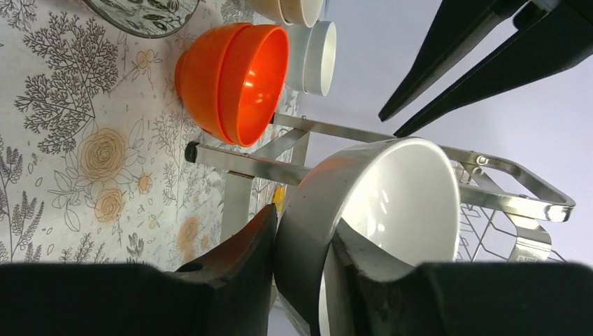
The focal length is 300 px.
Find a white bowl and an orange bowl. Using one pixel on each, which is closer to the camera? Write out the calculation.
White bowl: pixel (319, 61), depth ≈ 45.1 cm
Orange bowl: pixel (245, 61), depth ≈ 22.8 cm
Comparison: 22.8 < 45.1
Answer: orange bowl
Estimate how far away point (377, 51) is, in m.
0.711
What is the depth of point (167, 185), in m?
0.302
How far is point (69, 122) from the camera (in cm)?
18.6
